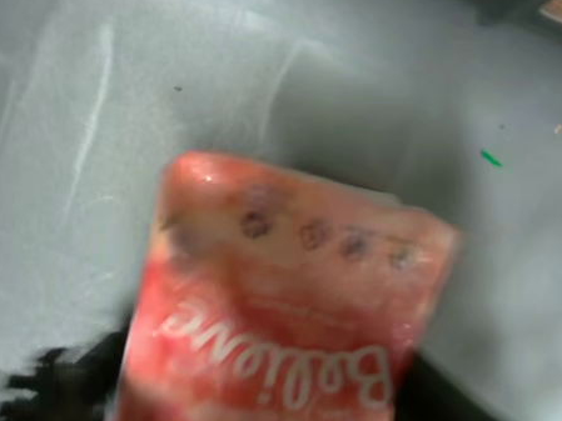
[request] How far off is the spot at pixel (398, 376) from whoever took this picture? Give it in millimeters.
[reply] 73 mm
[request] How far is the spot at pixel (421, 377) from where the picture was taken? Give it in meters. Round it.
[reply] 0.07 m
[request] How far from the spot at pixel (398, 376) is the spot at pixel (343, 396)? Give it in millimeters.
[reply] 11 mm
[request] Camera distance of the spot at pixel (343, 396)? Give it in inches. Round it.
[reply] 3 in
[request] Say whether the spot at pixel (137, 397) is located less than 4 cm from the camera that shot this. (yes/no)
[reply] No
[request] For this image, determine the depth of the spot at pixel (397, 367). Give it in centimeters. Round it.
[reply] 7 cm
